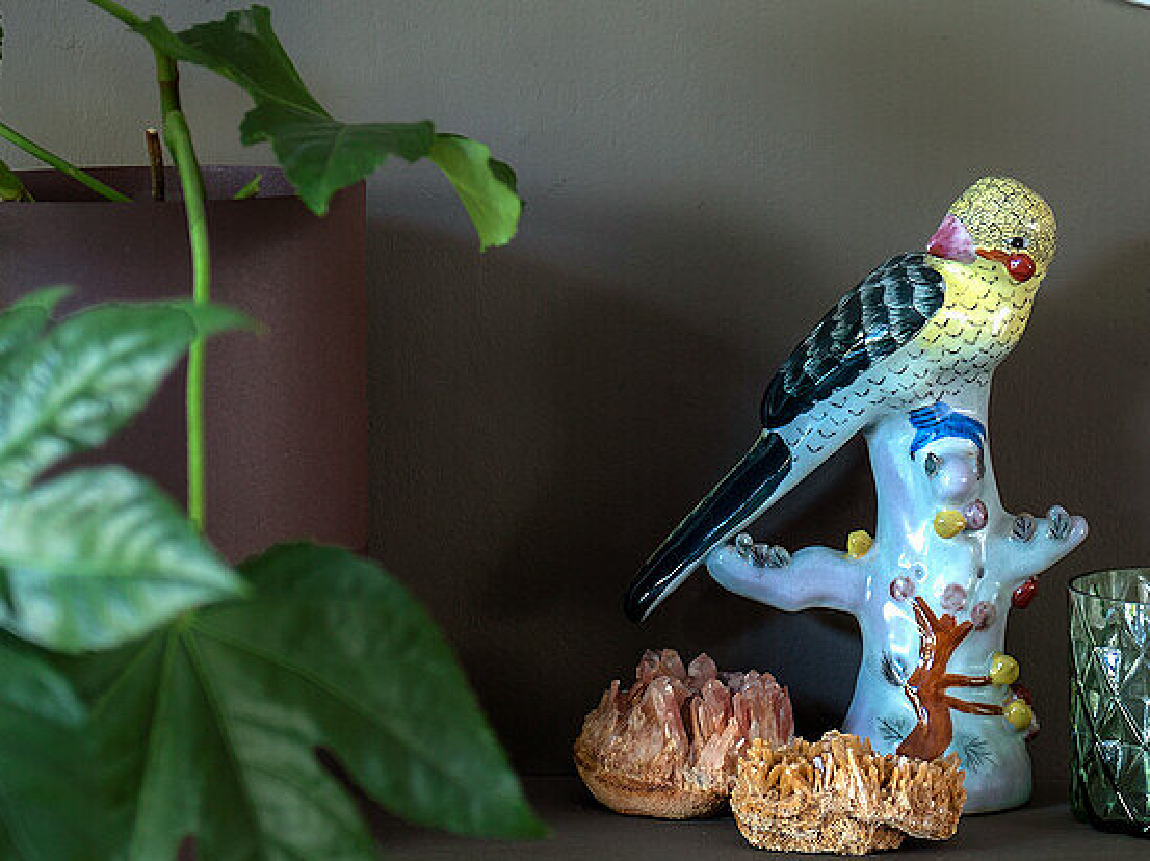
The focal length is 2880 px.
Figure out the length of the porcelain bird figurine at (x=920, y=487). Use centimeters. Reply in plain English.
End to end, the porcelain bird figurine at (x=920, y=487) spans about 22.0cm.
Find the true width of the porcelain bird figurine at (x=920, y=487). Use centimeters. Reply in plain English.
The real-world width of the porcelain bird figurine at (x=920, y=487) is close to 13.7cm.
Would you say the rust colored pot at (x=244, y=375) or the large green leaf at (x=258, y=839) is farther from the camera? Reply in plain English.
Out of the rust colored pot at (x=244, y=375) and the large green leaf at (x=258, y=839), the one further from the camera is the rust colored pot.
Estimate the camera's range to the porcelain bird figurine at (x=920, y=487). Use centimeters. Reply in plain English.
The depth of the porcelain bird figurine at (x=920, y=487) is 110.6cm.
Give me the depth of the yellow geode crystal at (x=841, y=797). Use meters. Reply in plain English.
The z-distance from the camera to the yellow geode crystal at (x=841, y=797) is 1.054m.
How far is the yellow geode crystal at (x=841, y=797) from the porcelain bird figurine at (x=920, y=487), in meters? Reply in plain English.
The porcelain bird figurine at (x=920, y=487) lies at a distance from the yellow geode crystal at (x=841, y=797) of about 0.122m.
